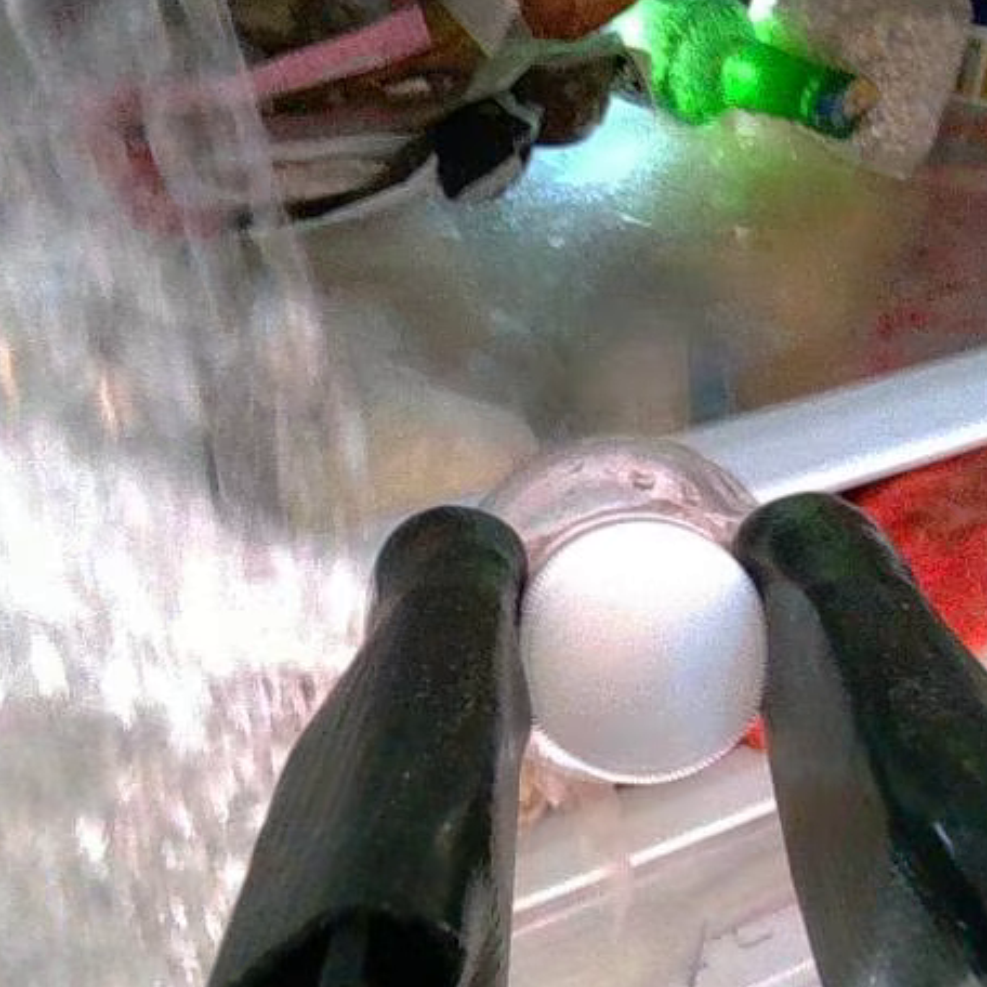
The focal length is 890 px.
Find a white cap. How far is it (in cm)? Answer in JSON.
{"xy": [643, 635], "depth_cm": 9.2}
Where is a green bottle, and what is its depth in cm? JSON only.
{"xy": [711, 63], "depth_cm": 43.2}
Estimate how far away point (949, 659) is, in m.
0.068
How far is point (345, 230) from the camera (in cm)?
39.3
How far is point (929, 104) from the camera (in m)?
0.416
